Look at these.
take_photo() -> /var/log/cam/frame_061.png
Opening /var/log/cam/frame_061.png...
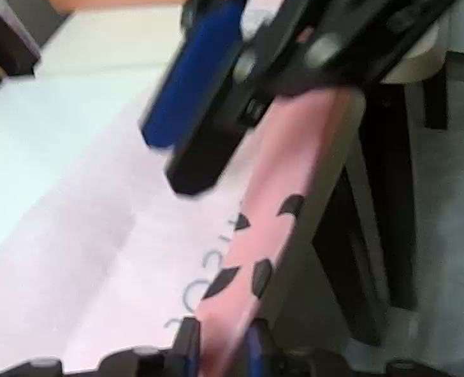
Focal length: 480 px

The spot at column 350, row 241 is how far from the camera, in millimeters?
404 mm

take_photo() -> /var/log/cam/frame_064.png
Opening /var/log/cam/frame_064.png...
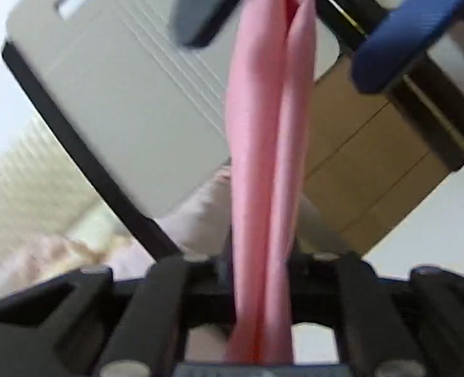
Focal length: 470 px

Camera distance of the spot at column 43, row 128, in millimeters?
1366 mm

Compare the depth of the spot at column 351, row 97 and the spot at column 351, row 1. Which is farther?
the spot at column 351, row 97

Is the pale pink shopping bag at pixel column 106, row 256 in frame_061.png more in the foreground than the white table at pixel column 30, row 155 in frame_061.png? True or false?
true

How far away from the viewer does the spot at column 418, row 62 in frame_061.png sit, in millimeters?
254 mm

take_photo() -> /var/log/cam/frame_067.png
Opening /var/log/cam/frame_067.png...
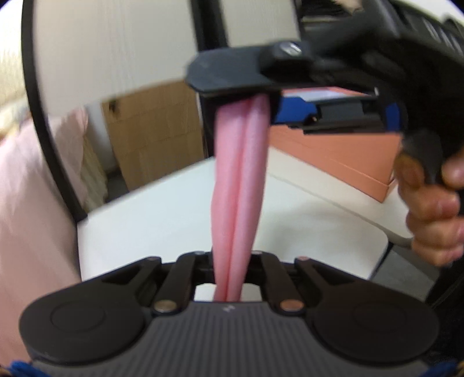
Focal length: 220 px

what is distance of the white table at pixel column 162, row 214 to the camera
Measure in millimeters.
314 mm

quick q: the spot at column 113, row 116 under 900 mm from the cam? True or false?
true

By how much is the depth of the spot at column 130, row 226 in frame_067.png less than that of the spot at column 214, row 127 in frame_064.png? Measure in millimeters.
208 mm

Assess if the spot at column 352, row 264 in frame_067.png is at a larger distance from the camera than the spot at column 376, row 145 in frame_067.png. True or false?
false

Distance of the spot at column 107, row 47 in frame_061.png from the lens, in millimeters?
380 mm

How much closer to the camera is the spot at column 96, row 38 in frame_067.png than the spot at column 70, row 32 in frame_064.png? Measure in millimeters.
319 mm

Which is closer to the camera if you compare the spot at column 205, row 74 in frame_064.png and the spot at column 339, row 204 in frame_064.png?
the spot at column 205, row 74 in frame_064.png

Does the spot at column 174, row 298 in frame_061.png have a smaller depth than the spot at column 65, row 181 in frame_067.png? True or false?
true

